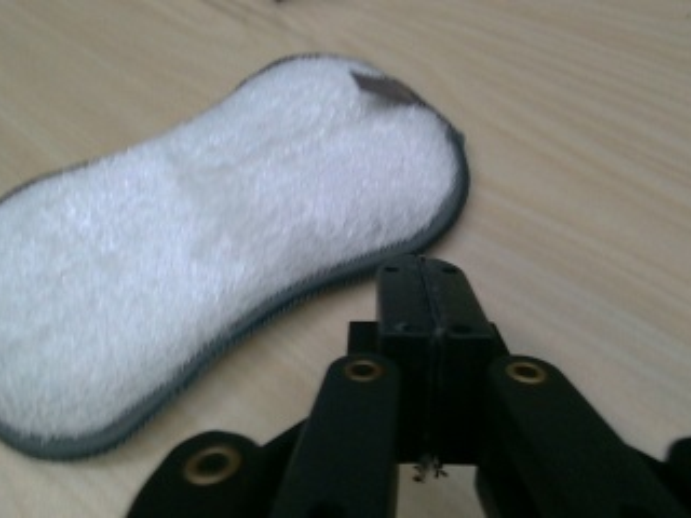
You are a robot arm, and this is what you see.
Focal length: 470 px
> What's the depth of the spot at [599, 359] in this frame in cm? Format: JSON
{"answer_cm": 13.3}
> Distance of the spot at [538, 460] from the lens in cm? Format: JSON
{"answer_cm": 5.1}
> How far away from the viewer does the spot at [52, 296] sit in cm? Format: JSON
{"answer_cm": 13.6}
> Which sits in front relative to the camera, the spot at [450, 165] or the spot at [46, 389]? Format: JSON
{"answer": "spot at [46, 389]"}
